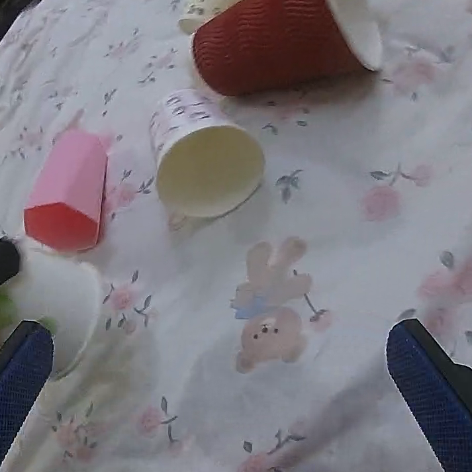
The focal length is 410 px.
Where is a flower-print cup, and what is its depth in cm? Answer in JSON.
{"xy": [211, 163], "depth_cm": 24.6}
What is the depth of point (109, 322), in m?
0.29
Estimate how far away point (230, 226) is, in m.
0.27
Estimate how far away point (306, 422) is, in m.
0.17
